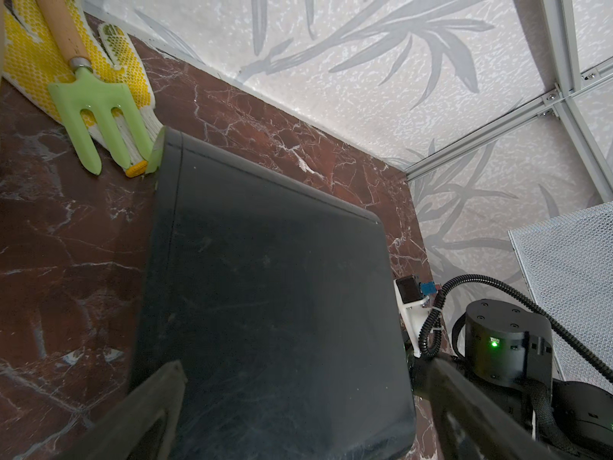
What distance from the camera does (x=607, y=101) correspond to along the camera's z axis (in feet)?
1.81

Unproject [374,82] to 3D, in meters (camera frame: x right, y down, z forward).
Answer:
(0.137, -0.277, 0.520)

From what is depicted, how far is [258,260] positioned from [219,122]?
30.5 cm

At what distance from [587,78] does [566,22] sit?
250mm

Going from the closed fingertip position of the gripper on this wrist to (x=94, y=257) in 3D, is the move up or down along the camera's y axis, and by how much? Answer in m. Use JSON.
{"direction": "up", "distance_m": 0.026}

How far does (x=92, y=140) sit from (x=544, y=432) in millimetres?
504

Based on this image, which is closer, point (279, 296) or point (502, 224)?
point (279, 296)

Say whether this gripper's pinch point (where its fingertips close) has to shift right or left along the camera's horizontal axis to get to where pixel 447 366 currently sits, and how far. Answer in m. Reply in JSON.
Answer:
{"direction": "right", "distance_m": 0.050}

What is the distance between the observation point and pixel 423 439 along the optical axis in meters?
0.48

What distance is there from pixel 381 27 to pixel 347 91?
12.4 cm

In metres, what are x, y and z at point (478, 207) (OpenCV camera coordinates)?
(0.475, -0.058, 0.716)

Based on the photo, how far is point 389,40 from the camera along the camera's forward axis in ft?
1.46

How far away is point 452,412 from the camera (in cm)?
8.0

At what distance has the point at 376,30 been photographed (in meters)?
0.42

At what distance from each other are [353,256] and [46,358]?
0.26 meters

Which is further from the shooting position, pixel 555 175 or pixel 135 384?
pixel 555 175

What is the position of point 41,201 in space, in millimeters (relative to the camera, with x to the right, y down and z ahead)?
(-238, -24, 228)

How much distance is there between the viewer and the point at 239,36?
15.54 inches

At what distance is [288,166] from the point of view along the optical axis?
45.7 cm

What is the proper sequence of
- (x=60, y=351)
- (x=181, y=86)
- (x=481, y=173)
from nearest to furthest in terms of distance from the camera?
(x=60, y=351) → (x=181, y=86) → (x=481, y=173)

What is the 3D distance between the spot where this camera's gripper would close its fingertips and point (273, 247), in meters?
0.08

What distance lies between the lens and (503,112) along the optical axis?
0.66 meters

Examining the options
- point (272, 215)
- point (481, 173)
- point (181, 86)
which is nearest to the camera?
point (272, 215)

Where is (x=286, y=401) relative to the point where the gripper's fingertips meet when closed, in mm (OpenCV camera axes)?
(-9, 29, 32)

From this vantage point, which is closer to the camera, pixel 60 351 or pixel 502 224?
pixel 60 351

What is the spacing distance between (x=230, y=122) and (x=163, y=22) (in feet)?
0.49

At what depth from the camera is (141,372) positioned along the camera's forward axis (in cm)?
9.0
